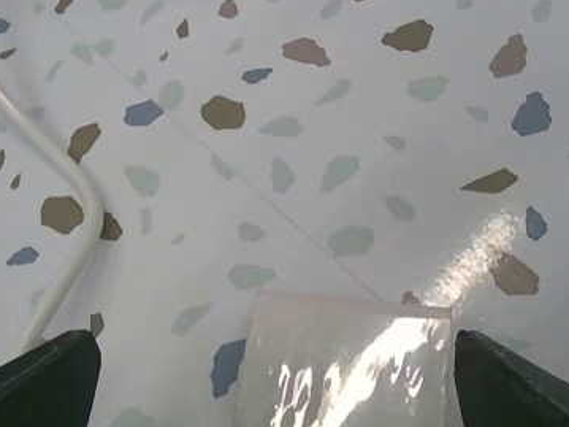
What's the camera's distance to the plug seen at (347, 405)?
I'd say 156 millimeters.
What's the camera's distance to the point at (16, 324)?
I'd say 215 millimeters.
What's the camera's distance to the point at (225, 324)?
I'd say 202 millimeters.
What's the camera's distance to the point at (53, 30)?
I'd say 274 millimeters.
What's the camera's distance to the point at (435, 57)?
I'd say 233 millimeters.
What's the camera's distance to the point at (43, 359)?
I'd say 120 millimeters.
